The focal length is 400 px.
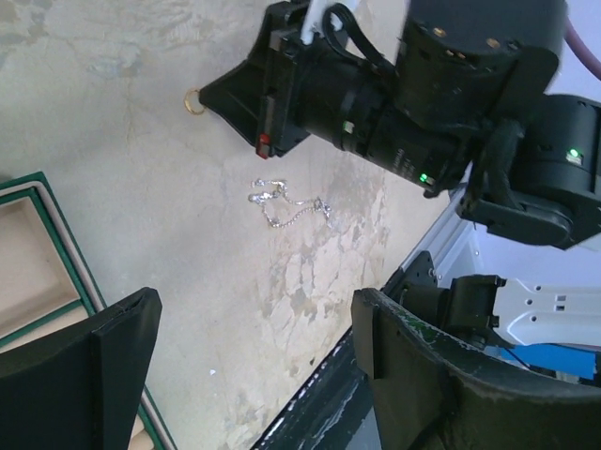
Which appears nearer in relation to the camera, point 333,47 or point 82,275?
point 82,275

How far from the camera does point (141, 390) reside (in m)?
0.124

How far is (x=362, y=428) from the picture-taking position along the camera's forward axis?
50.8 centimetres

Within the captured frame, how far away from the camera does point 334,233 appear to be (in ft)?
1.579

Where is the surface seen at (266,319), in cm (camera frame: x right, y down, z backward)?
(-3.5, 9.4, -40.0)

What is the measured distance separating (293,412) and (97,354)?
373 millimetres

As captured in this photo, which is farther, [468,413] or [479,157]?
[479,157]

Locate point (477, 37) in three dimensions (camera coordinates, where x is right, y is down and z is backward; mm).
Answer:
(74, -78, -171)

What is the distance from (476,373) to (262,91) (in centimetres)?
24.0

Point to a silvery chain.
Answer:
(290, 202)

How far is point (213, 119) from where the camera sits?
352 mm

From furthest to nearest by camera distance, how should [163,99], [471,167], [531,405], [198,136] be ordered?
[198,136] > [163,99] > [471,167] > [531,405]

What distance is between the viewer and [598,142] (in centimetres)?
22.6

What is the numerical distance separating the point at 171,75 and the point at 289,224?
0.183 meters

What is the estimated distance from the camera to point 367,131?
0.822ft

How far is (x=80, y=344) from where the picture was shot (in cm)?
8.6

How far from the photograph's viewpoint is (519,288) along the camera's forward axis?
44.9 cm
